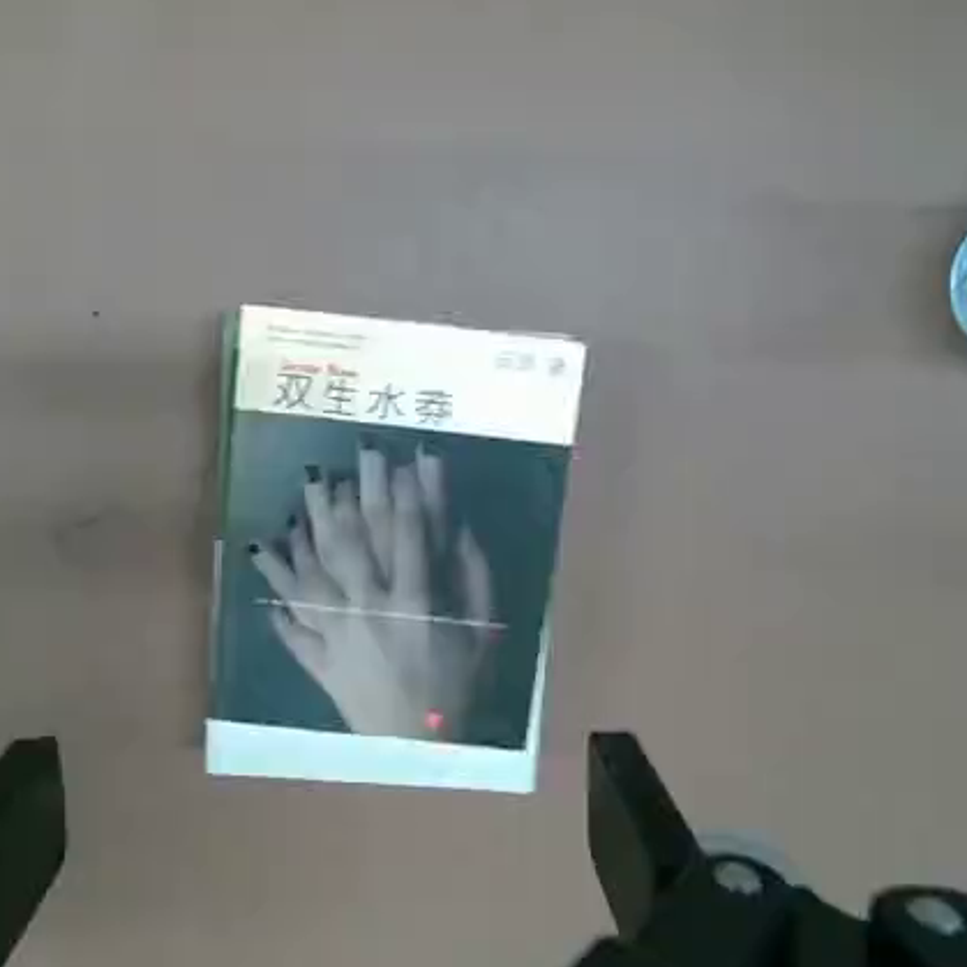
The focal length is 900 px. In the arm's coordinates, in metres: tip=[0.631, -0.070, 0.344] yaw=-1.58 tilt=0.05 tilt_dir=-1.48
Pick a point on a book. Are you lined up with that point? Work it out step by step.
Book: at (395, 455)
Spot straight below the gripper: (337, 473)
Error right in the image ≈ 0.029 m
Error up in the image ≈ 0.009 m
Image right, in the arm's axes = (cos(yaw), sin(yaw)) = (cos(-1.58), sin(-1.58)) = (-0.009, -1.000)
Image up, in the arm's axes = (-sin(yaw), cos(yaw)) = (1.000, -0.009)
Move = error right × image right + error up × image up = 0.029 × (-0.009, -1.000) + 0.009 × (1.000, -0.009) = (0.009, -0.029) m
New position = tip + move = (0.631, -0.070) + (0.009, -0.029) = (0.640, -0.099) m
Length of the move = √(0.009² + (-0.029)²) = 0.030 m
Lined up (within 0.02 m)? 0.030 ≥ 0.02, so no
